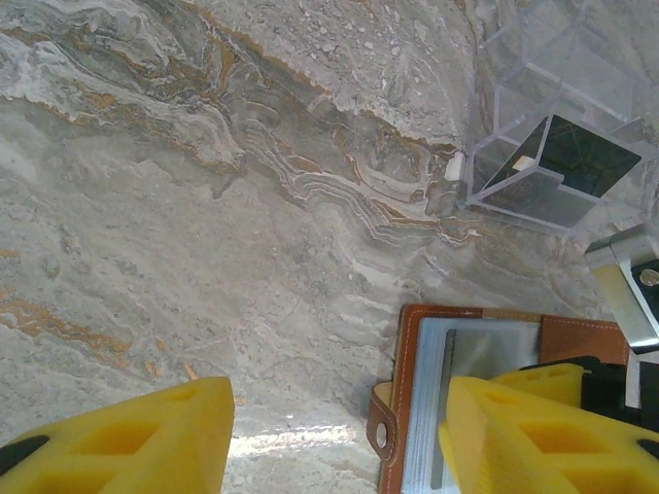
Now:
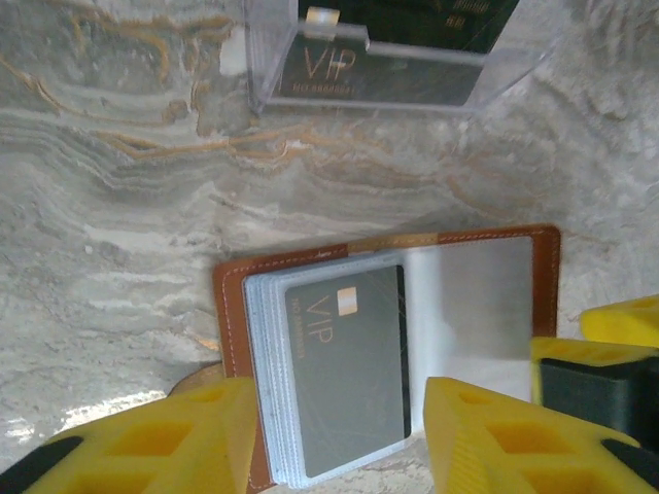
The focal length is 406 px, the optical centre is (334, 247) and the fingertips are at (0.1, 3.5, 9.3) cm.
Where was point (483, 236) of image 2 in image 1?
[570, 322]
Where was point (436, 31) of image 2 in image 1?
[579, 181]
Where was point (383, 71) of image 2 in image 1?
[543, 198]
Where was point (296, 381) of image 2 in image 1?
[437, 405]
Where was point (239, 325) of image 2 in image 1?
[411, 353]
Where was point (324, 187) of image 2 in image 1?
[483, 265]
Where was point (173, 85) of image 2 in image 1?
[420, 180]
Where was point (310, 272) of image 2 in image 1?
[463, 323]
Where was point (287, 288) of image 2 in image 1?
[448, 332]
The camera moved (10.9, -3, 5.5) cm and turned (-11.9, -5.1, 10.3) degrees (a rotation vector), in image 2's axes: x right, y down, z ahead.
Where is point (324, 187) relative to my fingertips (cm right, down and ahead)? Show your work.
Match in image 1: (483, 265)
Lens distortion: small
With the camera's turn undone = (483, 265) rotated by (11.9, 5.1, -10.3) degrees = (522, 147)
Disparity in x = 522 - 324 = 198 px
Pixels from centre = 522 - 334 = 188 px
Depth = (focal length × move right - pixels from centre × move ahead) / disparity = (406 × 10.9 - 188 × 5.5) / 198 = (4425.4 - 1034) / 198 = 3391.4 / 198 = 17.1 cm
Right of the camera = (x - centre x) × depth / focal length = (324 - 334) × 17.1 / 406 = -0.4 cm
Down from the camera = (y - centre y) × depth / focal length = (187 - 247) × 17.1 / 406 = -2.5 cm
Offset = (right, down, depth) - fingertips = (-0.4, -2.5, 17.1) - (0.1, 3.5, 9.3) = (-0.5, -6.0, 7.8) cm
Between the fingers? no
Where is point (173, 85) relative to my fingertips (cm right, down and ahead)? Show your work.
Match in image 1: (420, 180)
Lens distortion: small
With the camera's turn undone = (420, 180) rotated by (11.9, 5.1, -10.3) degrees = (443, 67)
Disparity in x = 443 - 173 = 270 px
Pixels from centre = 443 - 334 = 109 px
Depth = (focal length × move right - pixels from centre × move ahead) / disparity = (406 × 10.9 - 109 × 5.5) / 270 = (4425.4 - 599.5) / 270 = 3825.9 / 270 = 14.2 cm
Right of the camera = (x - centre x) × depth / focal length = (173 - 334) × 14.2 / 406 = -5.6 cm
Down from the camera = (y - centre y) × depth / focal length = (85 - 247) × 14.2 / 406 = -5.7 cm
Offset = (right, down, depth) - fingertips = (-5.6, -5.7, 14.2) - (0.1, 3.5, 9.3) = (-5.7, -9.2, 4.9) cm
Between the fingers? no
